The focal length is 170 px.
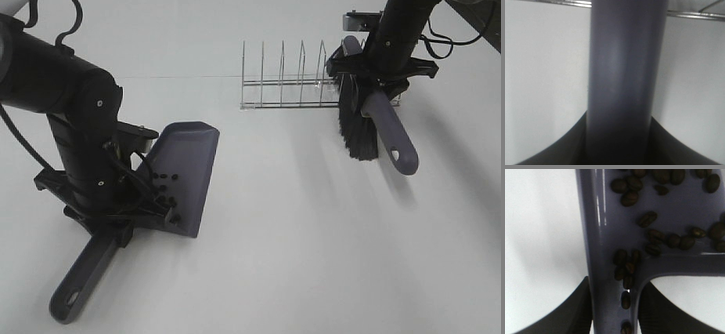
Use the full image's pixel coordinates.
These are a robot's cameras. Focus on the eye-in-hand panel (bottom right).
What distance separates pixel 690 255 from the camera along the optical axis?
11.3 centimetres

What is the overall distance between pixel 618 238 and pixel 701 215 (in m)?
0.05

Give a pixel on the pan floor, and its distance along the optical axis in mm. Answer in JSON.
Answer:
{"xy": [687, 207], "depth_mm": 104}

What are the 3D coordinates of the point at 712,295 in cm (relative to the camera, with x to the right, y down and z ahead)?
(7.2, 3.8, 12.5)

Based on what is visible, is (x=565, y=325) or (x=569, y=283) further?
(x=569, y=283)

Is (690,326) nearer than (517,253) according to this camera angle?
Yes

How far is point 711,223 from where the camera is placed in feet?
0.35

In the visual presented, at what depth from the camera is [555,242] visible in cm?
11.8

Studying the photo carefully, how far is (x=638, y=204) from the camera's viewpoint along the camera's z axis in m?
0.10

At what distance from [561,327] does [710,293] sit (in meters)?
0.11

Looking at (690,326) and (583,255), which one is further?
(583,255)

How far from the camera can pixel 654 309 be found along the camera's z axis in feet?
0.26

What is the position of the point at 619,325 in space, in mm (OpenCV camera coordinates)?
(4, 64, 133)

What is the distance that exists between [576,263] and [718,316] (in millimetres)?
117

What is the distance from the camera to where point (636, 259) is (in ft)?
0.37

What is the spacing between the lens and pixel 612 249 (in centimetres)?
11.6

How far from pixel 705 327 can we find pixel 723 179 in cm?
8.3

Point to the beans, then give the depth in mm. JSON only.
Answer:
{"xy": [652, 234], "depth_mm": 108}

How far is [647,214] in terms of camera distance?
104 millimetres
